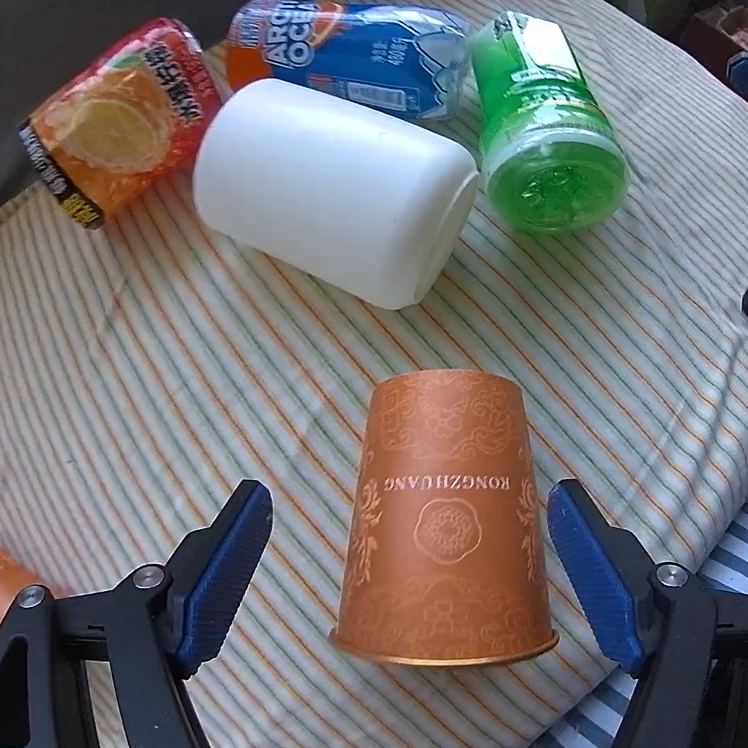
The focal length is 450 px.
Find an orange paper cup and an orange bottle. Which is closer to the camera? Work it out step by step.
Orange paper cup: pixel (448, 525), depth ~ 11.2 cm
Orange bottle: pixel (121, 117), depth ~ 15.0 cm
Comparison: 11.2 < 15.0
Answer: orange paper cup
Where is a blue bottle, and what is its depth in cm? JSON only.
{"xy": [345, 54], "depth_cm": 18.0}
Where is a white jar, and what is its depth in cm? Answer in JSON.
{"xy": [331, 190], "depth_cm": 14.0}
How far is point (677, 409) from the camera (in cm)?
18.8
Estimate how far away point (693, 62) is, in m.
0.266
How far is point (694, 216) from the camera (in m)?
0.221
